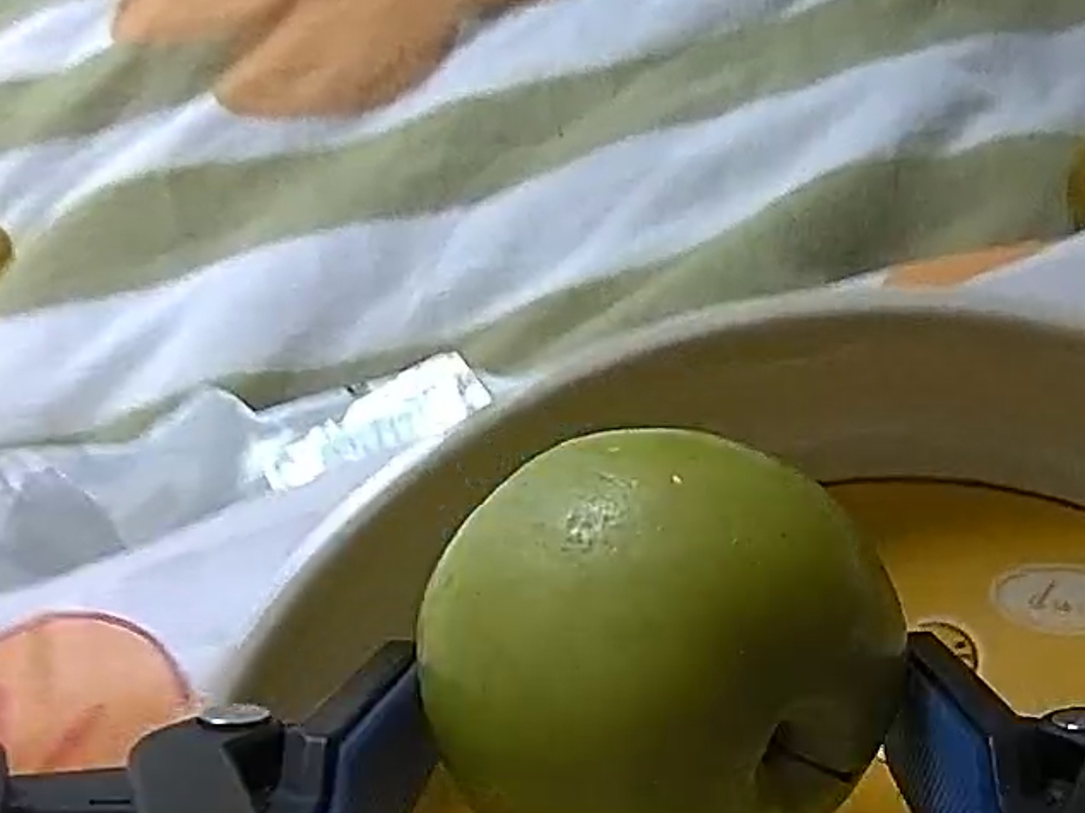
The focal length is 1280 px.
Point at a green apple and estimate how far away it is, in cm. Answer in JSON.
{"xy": [661, 639], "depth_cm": 11.8}
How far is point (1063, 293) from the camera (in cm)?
24.3
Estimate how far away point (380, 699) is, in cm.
12.5
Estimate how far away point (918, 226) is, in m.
0.49
